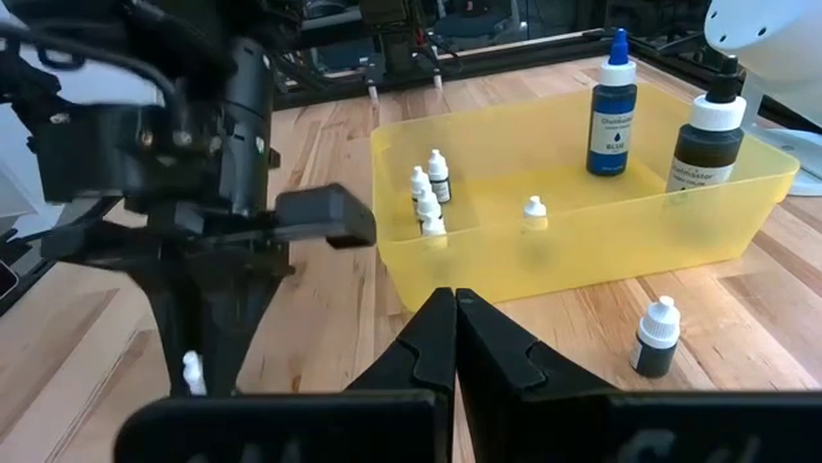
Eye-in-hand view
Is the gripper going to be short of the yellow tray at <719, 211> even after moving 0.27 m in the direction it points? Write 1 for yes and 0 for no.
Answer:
0
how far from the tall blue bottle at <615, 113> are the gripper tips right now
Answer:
0.309 m.
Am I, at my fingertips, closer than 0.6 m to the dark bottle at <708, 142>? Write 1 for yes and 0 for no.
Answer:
1
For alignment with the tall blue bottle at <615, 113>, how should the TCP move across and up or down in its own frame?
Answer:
Right: 0.157 m; up: 0.026 m.
